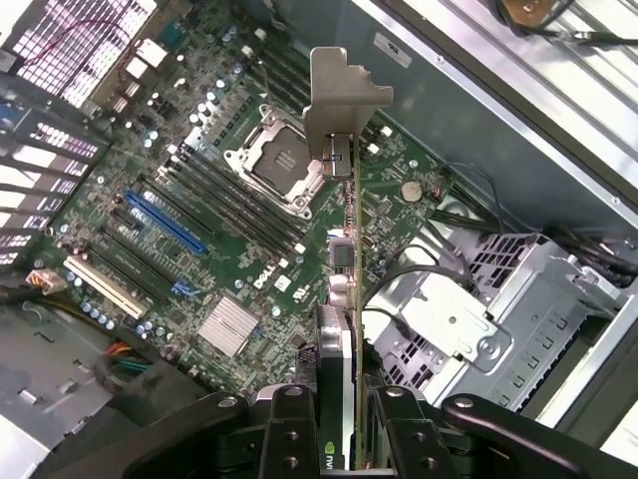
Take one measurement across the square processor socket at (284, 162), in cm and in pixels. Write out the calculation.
Real size ≈ 8.4 cm
Endpoints: (249, 135), (319, 189)
Size in the image = √((319 − 249)² + (189 − 135)²) = 88 px
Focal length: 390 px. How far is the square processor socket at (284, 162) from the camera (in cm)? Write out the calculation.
Distance from the camera = focal length × real size ÷ size in the image = 390 × 8.4 ÷ 88 = 37.2 cm
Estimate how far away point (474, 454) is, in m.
0.094
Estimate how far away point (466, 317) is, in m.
0.304
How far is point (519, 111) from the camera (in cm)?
23.3
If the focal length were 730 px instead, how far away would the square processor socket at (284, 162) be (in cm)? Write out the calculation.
Distance from the camera = focal length × real size ÷ size in the image = 730 × 8.4 ÷ 88 = 69.7 cm
